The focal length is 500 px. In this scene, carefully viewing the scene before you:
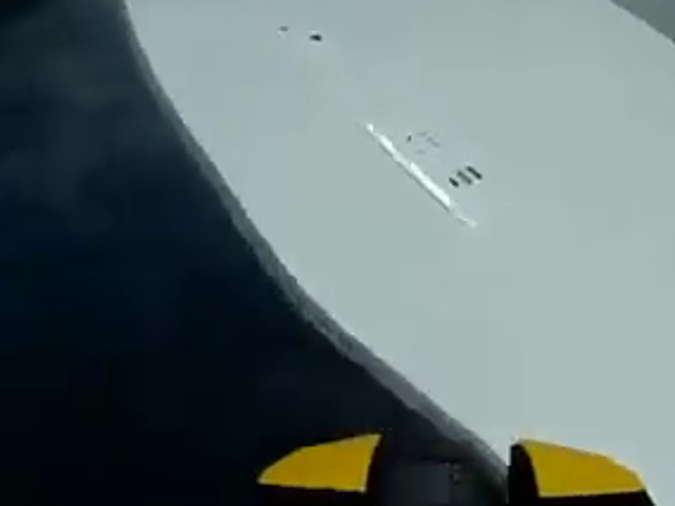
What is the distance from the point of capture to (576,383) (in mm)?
246

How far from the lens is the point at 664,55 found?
1.871 ft

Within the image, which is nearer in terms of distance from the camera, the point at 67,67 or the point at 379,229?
the point at 379,229

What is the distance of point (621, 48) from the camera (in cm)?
54.8

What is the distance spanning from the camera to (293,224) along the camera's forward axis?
296 millimetres

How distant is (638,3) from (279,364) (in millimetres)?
2505

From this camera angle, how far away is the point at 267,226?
293mm

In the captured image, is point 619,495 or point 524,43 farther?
point 524,43

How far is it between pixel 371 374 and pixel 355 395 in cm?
2.0

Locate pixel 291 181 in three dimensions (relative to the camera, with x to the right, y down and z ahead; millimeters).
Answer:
(-30, -45, 318)

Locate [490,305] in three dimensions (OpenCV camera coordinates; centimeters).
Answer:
(8.6, 3.1, 27.6)

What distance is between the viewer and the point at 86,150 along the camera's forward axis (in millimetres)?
301

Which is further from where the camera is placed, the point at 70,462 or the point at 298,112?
the point at 298,112

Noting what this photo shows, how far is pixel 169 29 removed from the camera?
1.372 ft

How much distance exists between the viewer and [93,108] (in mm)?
326

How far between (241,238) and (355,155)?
0.108 meters

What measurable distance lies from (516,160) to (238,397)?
0.878 ft
